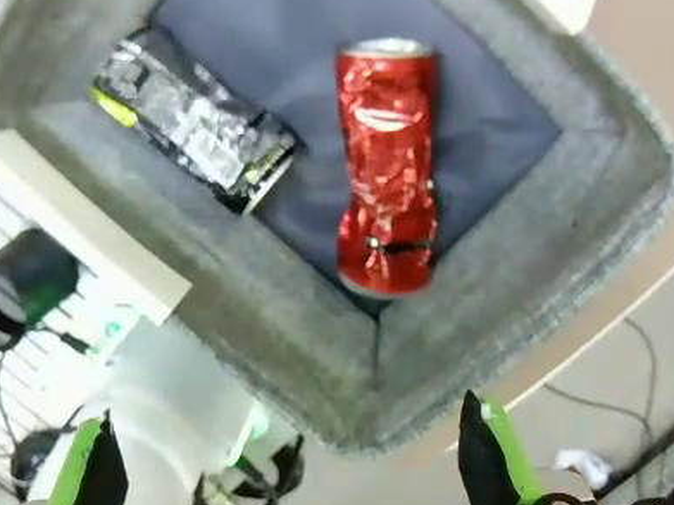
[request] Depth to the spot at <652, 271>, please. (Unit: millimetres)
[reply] 343 millimeters.
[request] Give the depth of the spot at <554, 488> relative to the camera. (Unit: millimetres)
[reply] 103 millimeters.
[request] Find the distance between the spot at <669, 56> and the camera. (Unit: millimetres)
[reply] 305 millimeters.
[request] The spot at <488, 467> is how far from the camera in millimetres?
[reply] 122 millimeters.
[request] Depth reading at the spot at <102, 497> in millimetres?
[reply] 116 millimeters.
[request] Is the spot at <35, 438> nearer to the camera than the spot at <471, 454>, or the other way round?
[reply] The spot at <471, 454>.
